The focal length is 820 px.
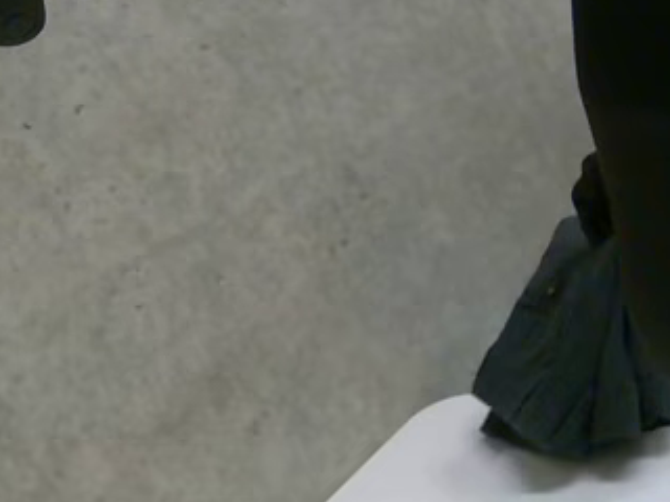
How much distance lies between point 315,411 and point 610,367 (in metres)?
0.30

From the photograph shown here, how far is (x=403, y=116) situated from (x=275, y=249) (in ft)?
0.98

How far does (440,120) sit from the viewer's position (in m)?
1.09

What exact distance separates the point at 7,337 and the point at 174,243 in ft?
0.61

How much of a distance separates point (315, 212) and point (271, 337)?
0.515 ft

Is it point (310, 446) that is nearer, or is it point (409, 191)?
point (310, 446)

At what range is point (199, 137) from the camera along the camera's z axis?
80.1cm

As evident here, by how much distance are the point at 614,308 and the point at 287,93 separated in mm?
430

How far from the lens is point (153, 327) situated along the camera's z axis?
716 millimetres

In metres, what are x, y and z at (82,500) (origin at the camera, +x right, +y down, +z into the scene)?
(-0.201, 0.200, 0.632)

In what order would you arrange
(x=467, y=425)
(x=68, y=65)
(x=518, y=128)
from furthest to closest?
(x=518, y=128) → (x=467, y=425) → (x=68, y=65)

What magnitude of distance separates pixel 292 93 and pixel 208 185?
0.17m

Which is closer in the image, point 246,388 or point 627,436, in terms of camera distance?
point 627,436

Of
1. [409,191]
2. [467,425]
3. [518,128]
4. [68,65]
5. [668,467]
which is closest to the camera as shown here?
[668,467]

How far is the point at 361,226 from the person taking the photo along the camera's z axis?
0.94 metres

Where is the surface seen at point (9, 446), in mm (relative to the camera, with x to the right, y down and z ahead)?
(-249, 150, 601)

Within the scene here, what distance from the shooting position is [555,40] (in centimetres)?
135.9

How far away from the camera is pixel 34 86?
2.247 ft

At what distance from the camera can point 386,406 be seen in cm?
90.0

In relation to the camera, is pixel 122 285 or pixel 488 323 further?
pixel 488 323

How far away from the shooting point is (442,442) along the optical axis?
0.83 m

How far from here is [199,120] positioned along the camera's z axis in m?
0.81

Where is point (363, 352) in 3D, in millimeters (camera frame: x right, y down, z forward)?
(29, 110, 893)
